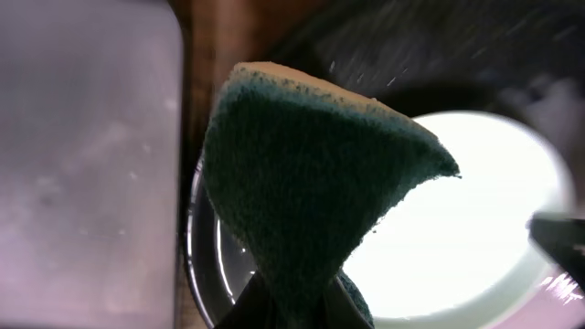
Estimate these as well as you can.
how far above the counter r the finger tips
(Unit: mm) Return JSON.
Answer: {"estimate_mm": 98}
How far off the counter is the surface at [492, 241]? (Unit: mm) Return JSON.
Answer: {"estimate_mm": 0}
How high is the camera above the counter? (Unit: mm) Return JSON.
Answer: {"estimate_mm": 174}
